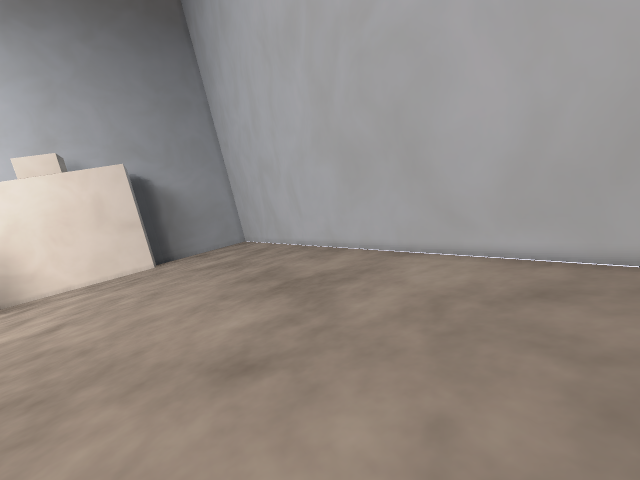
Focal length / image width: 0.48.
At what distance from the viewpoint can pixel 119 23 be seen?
3342mm

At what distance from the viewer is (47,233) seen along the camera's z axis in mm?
2852

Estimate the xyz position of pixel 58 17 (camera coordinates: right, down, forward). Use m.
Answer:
(-2.558, -2.177, 3.134)

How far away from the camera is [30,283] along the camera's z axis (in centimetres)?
280.7

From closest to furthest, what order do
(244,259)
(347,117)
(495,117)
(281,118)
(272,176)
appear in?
(495,117) < (347,117) < (281,118) < (244,259) < (272,176)

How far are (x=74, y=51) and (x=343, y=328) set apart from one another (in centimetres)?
411.8

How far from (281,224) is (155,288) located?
0.98 m

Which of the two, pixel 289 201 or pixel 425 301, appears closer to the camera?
pixel 425 301

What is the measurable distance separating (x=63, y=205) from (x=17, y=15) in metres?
1.87

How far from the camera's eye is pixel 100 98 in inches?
129.14

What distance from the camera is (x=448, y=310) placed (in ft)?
1.95

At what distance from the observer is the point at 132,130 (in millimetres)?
3399

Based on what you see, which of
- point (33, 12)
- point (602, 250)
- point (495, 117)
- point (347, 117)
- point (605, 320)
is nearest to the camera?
point (605, 320)

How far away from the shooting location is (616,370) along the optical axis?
34.5 centimetres

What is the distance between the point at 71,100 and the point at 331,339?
154.38 inches

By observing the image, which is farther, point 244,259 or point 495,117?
point 244,259

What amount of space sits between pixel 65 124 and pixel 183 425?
3848 mm

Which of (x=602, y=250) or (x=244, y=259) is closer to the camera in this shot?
(x=602, y=250)

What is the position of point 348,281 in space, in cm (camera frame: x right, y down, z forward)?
(8.5, 12.4, 95.9)

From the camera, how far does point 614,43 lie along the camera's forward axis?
0.53 m

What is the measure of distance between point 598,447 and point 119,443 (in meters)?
0.54

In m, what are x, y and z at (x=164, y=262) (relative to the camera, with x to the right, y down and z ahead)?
(-1.716, 0.248, 3.535)

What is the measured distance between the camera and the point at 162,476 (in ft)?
1.15
